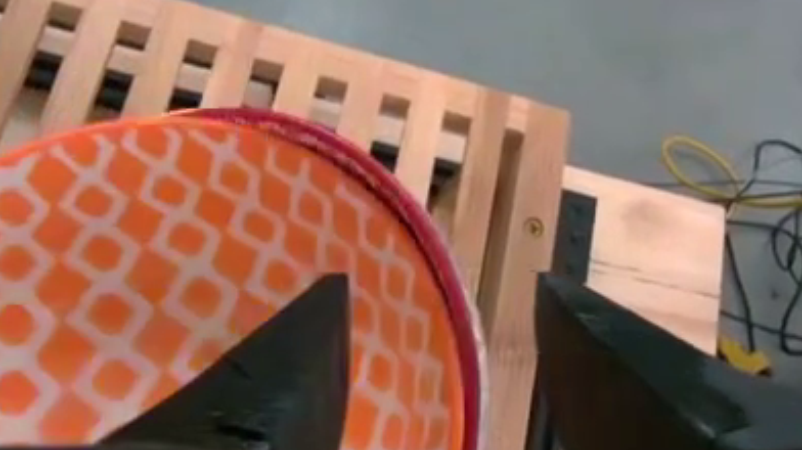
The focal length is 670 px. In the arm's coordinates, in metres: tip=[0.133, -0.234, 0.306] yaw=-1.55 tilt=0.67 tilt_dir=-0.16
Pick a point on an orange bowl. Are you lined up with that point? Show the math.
Orange bowl: pixel (136, 322)
Where the gripper would land if lowered vertically: (366, 362)
Offset right in the image ≈ -0.063 m
Offset up in the image ≈ 0.002 m
Image right, in the arm's axes = (cos(yaw), sin(yaw)) = (cos(-1.55), sin(-1.55)) = (0.021, -1.000)
Image up, in the arm's axes = (-sin(yaw), cos(yaw)) = (1.000, 0.021)
Move = offset right × image right + offset up × image up = -0.063 × (0.021, -1.000) + 0.002 × (1.000, 0.021) = (0.001, 0.063) m
Goal = tip + move = (0.133, -0.234) + (0.001, 0.063) = (0.134, -0.171) m
Length of the move = √(0.001² + 0.063²) = 0.063 m
Lined up (within 0.02 m)? 0.063 ≥ 0.02, so no
